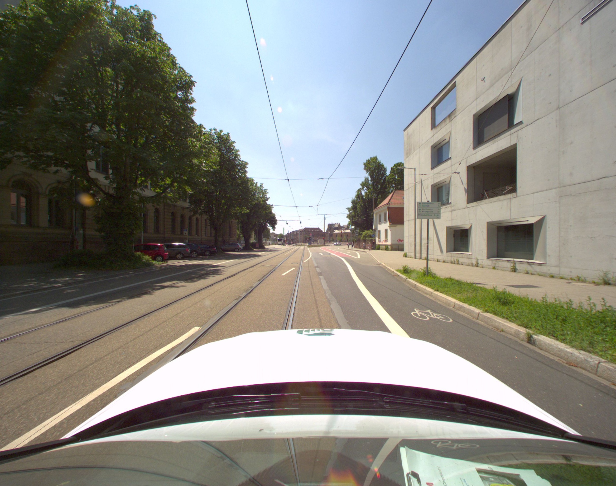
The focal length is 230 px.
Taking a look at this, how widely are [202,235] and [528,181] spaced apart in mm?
39754

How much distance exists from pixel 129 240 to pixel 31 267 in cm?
437

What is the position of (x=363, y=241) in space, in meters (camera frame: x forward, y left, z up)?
(54.85, -12.10, 0.06)

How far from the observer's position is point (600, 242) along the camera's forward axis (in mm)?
8202

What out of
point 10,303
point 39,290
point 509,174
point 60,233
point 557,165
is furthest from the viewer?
point 60,233

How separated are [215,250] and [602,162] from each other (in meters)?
29.2

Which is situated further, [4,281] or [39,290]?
[4,281]

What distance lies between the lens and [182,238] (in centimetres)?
3225

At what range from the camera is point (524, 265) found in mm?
11035

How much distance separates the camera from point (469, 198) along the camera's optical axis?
49.3ft

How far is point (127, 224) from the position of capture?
14.0 m

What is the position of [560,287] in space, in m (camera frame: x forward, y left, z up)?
(7.71, -8.32, -1.50)

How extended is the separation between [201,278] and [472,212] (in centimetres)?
1591

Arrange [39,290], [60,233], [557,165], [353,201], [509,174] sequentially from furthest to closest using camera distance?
[353,201] → [60,233] → [509,174] → [557,165] → [39,290]

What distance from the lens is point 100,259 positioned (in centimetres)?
1364

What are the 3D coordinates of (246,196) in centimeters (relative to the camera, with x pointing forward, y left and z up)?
(2835, 807, 544)

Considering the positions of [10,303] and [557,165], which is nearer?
[10,303]

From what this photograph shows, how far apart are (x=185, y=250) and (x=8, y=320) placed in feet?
59.2

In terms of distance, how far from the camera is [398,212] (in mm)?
39595

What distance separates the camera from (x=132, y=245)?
599 inches

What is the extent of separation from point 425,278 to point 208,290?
8.39 m

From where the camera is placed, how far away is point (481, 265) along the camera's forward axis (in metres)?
13.8

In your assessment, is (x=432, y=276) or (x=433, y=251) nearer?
(x=432, y=276)
